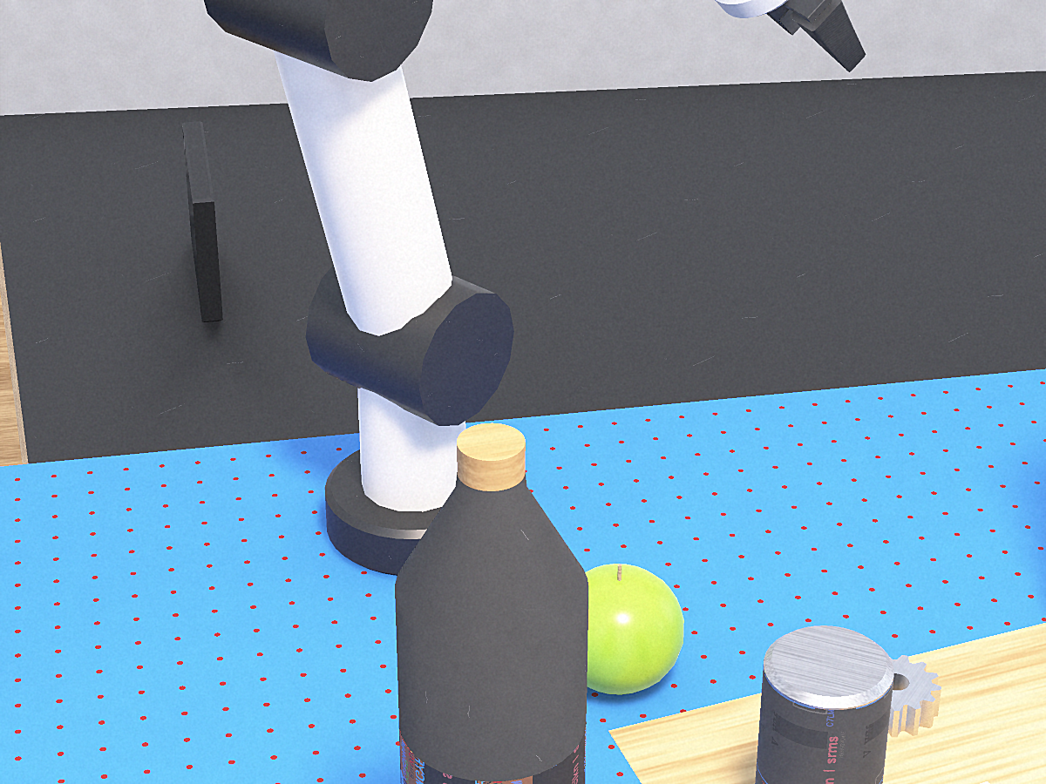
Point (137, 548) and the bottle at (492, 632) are 0.51 m apart.
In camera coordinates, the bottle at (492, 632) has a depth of 1.07 m.
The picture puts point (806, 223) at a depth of 3.82 m.
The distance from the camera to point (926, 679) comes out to 1.39 m.
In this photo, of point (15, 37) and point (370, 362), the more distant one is point (15, 37).
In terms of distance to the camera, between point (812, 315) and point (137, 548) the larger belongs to point (812, 315).
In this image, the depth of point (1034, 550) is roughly 1.53 m.
